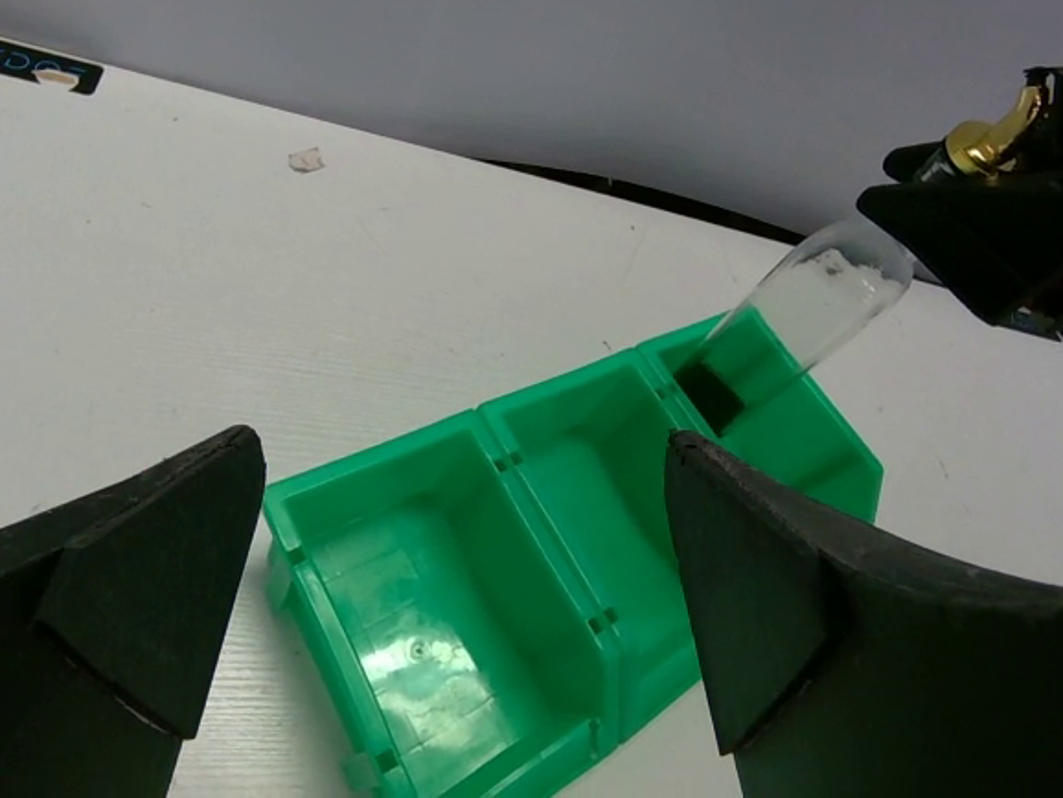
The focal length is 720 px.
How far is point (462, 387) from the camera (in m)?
0.484
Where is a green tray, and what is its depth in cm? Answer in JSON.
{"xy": [473, 569], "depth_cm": 40.7}
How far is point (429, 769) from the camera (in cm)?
34.9
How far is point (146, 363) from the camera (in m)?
0.417
